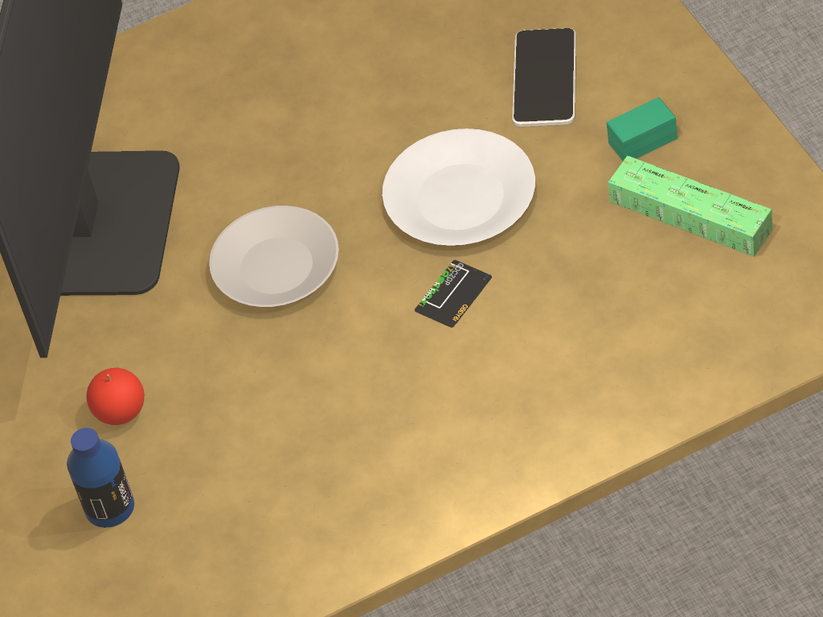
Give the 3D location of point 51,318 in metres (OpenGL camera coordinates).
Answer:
(-0.402, -0.011, -3.086)

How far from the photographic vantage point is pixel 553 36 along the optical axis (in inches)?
133.82

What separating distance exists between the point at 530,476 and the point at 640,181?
0.407 metres

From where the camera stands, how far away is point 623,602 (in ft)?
12.273

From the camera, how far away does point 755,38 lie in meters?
4.357

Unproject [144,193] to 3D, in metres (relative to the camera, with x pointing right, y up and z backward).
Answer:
(-0.321, 0.139, -3.320)

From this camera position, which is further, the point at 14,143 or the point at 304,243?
the point at 304,243

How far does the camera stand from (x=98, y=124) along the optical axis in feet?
11.202

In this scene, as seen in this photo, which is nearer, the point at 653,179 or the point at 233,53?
the point at 653,179

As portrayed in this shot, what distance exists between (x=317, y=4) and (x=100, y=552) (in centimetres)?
84.1

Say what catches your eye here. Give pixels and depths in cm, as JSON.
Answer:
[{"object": "block", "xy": [642, 129], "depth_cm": 324.1}, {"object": "monitor", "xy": [55, 174], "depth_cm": 310.6}]

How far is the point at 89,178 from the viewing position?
3.283 metres

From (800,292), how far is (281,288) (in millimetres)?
598

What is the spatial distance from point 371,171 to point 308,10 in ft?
0.959

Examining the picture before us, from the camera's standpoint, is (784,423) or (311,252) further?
(784,423)

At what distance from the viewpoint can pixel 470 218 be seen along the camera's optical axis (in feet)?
10.627

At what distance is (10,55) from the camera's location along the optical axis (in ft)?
9.648

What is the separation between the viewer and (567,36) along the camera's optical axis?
11.142 ft
